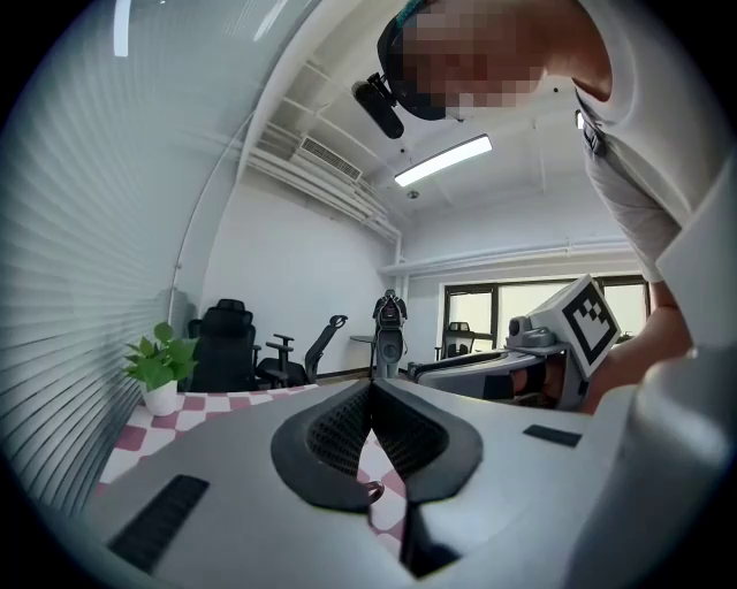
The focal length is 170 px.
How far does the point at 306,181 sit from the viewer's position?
2.012m

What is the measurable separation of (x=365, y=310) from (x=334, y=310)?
2.214ft

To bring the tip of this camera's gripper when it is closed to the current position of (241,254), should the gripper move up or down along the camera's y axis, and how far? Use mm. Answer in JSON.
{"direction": "up", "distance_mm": 512}

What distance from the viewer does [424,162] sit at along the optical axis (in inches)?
63.78

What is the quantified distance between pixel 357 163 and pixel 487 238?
2.378m

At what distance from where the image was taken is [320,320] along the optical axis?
2533 mm

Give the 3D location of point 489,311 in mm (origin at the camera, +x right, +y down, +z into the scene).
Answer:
(1957, 312, 2532)

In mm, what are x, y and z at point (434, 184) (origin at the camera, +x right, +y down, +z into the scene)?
(1068, -1829, 2560)

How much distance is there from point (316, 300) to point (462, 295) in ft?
8.191

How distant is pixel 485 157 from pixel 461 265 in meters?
1.646

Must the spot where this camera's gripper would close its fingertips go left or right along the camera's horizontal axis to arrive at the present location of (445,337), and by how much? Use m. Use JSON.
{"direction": "right", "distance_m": 1.198}

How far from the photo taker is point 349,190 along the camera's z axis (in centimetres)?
227.5

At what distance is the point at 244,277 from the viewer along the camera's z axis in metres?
1.822

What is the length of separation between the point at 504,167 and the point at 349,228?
8.968ft

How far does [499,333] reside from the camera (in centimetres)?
234.4

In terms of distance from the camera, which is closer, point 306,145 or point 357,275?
point 306,145

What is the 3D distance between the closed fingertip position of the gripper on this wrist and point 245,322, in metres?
1.454

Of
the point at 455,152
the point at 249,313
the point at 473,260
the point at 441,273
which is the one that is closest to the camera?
the point at 455,152

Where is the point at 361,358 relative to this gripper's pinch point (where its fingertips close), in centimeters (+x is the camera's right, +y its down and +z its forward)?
(-19.9, 115.6, 293.3)

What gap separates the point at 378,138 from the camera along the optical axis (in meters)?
1.907

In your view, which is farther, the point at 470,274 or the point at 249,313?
the point at 470,274

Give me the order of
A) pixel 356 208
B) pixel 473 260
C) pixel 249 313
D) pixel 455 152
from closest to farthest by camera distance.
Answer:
pixel 455 152
pixel 249 313
pixel 473 260
pixel 356 208

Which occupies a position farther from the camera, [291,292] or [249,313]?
[291,292]

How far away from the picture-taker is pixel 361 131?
5.950 feet

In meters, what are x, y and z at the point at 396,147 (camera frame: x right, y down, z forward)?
(0.357, -2.057, 2.023)

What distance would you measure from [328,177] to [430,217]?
2.113m

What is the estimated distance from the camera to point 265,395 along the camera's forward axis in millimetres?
448
